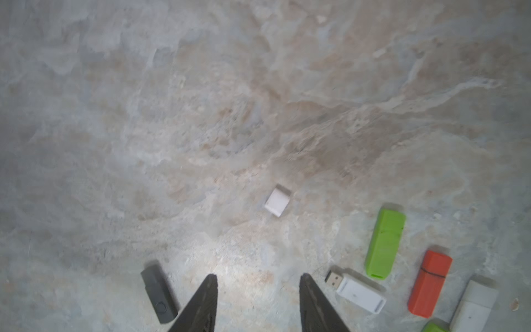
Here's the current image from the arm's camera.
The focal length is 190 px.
fingertips → the white usb drive ... 130 mm
distance, fingertips to the loose white cap ... 83 mm
